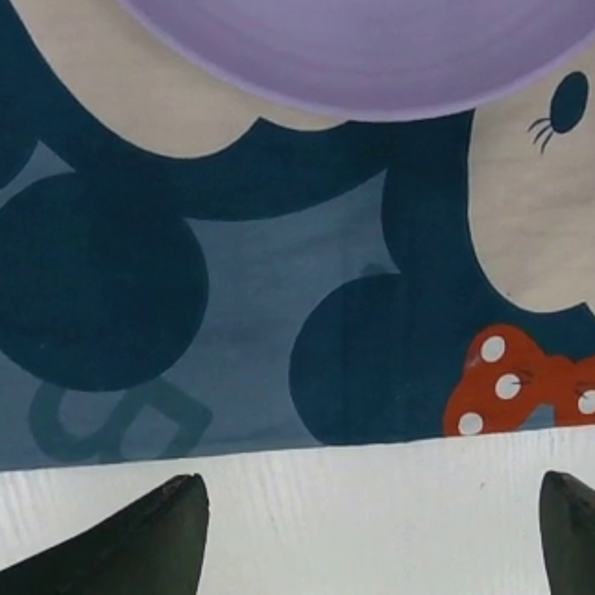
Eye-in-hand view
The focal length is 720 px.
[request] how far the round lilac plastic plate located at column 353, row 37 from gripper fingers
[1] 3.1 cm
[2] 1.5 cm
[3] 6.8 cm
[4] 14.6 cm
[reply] 4
